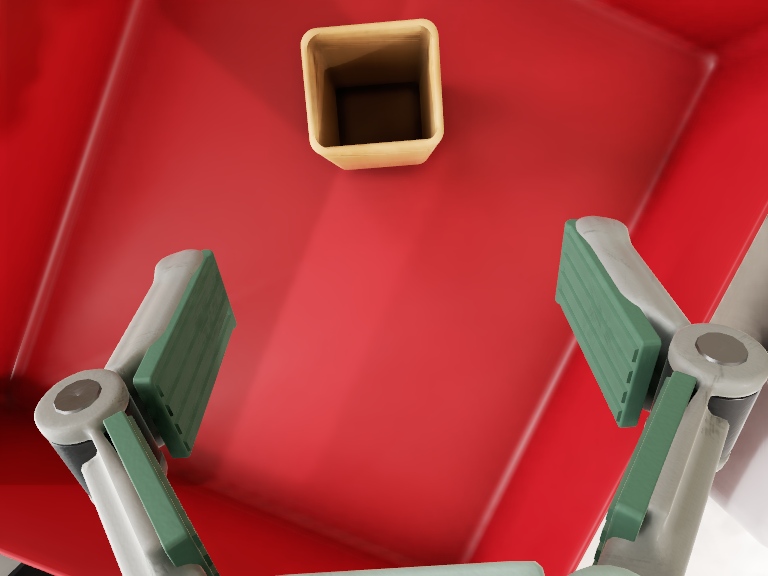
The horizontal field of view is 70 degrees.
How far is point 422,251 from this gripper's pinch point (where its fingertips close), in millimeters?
170

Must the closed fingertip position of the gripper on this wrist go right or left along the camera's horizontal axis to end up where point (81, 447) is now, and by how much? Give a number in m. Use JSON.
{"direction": "left", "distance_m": 0.054}

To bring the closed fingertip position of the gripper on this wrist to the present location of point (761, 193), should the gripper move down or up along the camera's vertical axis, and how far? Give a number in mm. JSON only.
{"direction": "up", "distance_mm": 35}

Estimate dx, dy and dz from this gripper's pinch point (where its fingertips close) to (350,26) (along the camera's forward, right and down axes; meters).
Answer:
(0.059, -0.014, -0.093)

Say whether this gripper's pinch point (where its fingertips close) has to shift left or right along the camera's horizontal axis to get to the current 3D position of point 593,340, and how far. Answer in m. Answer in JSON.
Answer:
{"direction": "right", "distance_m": 0.044}

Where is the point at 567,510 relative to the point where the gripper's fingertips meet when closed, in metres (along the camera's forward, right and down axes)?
(0.110, 0.081, 0.102)

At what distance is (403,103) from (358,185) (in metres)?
0.049

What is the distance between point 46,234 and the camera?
0.975 ft

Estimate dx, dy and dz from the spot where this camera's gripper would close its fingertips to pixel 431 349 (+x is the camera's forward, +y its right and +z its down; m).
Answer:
(0.176, 0.025, 0.036)

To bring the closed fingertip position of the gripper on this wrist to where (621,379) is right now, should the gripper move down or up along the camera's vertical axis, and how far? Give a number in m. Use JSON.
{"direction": "down", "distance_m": 0.019}

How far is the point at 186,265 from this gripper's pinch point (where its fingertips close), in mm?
49

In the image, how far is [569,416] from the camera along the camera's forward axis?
0.282 m

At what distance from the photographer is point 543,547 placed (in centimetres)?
25.3

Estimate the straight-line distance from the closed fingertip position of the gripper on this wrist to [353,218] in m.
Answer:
0.170

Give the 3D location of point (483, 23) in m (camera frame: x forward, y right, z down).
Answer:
(0.285, 0.052, -0.138)

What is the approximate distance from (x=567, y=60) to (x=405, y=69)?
3.66 inches

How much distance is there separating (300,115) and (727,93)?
0.212 meters

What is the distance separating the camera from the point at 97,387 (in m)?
0.097

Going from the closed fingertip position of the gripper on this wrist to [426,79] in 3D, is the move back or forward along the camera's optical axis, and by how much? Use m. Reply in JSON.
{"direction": "forward", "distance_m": 0.093}

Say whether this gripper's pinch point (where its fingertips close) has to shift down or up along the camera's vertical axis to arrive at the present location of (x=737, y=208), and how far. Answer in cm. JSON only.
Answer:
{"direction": "up", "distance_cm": 3.0}
